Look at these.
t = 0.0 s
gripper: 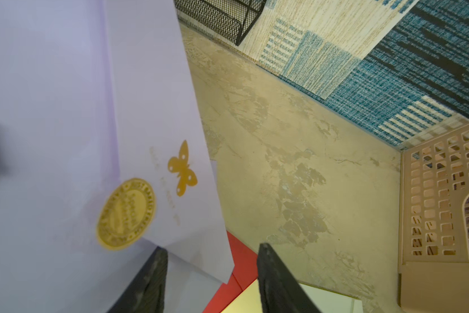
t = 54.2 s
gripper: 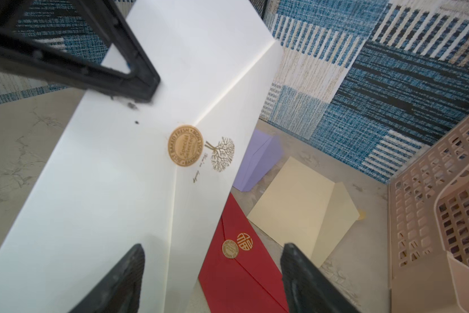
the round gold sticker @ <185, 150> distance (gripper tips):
0.065 m.
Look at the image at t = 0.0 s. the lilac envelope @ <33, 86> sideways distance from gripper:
Left: 0.055 m.
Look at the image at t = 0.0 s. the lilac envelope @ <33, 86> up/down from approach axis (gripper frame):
Up: 0.078 m.
